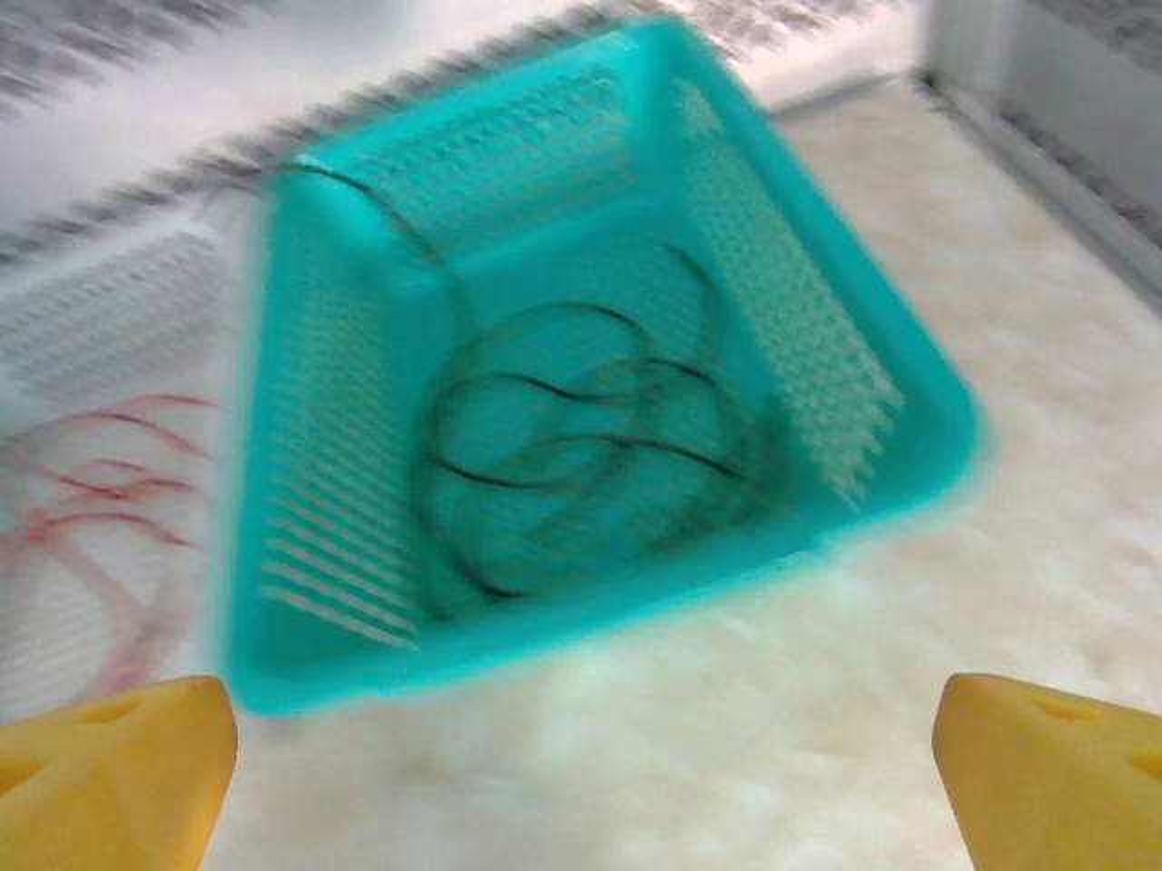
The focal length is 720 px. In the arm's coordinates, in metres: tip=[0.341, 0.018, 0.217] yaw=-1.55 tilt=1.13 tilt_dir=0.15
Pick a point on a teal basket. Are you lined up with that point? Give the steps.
Teal basket: pixel (587, 372)
Where the gripper would land if lowered vertically: below the image
Gap right in the image ≈ -0.050 m
Gap up in the image ≈ 0.250 m
Image right, in the arm's axes = (cos(yaw), sin(yaw)) = (cos(-1.55), sin(-1.55)) = (0.021, -1.000)
Image up, in the arm's axes = (-sin(yaw), cos(yaw)) = (1.000, 0.021)
Move = gap right · image right + gap up · image up = -0.050 · (0.021, -1.000) + 0.250 · (1.000, 0.021) = (0.249, 0.055) m
Target = tip + move = (0.341, 0.018) + (0.249, 0.055) = (0.590, 0.073) m
Length of the move = √(0.249² + 0.055²) = 0.255 m
Lined up (within 0.02 m)? 0.255 ≥ 0.02, so no
